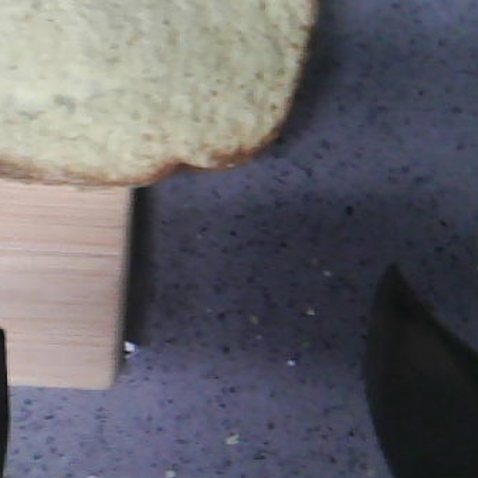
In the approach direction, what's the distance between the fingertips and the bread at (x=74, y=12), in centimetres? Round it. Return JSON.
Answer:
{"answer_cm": 12}
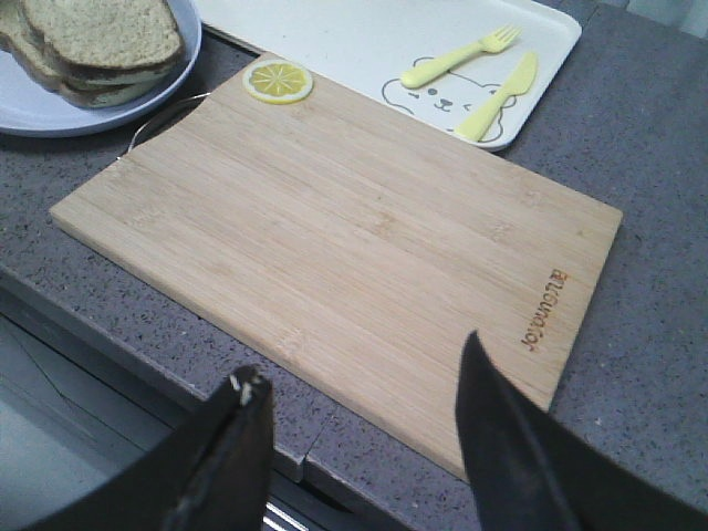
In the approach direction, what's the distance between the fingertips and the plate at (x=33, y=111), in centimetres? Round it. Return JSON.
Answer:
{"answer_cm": 35}
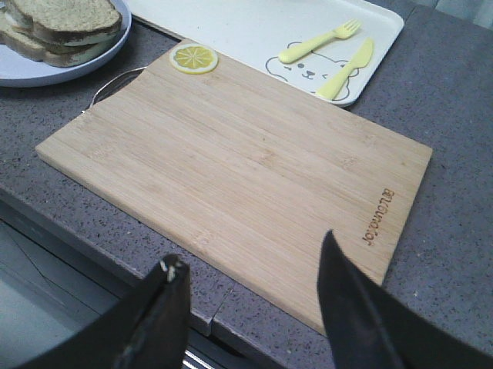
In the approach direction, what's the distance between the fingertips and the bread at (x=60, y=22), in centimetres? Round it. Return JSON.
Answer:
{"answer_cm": 36}
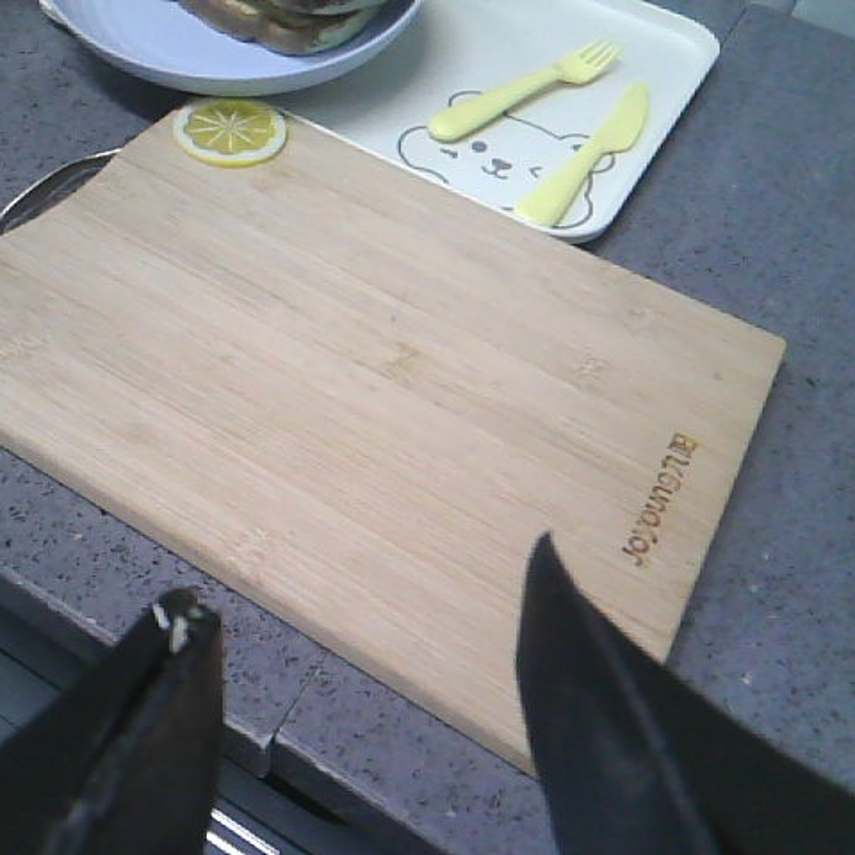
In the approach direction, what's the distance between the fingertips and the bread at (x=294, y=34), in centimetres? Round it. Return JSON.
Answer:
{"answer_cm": 44}
